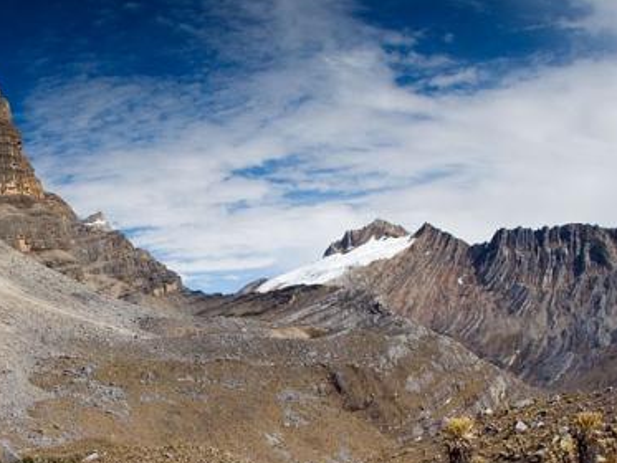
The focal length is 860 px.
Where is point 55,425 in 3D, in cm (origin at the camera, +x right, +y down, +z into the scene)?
(-1963, 1506, 6439)

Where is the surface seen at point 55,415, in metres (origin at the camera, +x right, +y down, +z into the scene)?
(-20.22, 14.72, 66.39)

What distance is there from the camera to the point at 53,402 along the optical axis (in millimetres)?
69009

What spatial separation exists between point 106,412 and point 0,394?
28.9 ft

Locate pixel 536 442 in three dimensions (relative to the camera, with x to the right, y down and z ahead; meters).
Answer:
(5.69, 5.32, 21.91)

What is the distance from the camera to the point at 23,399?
68246 mm

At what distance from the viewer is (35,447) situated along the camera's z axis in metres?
59.2

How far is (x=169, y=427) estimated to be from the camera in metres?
71.5

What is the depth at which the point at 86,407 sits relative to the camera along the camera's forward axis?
229ft

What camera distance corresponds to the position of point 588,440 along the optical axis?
1449 cm

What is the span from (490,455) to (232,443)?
5185cm

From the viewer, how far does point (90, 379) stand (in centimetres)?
7557

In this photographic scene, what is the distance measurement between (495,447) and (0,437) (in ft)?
152

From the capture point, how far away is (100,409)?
69948mm

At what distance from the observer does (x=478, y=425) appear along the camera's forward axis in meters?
27.6
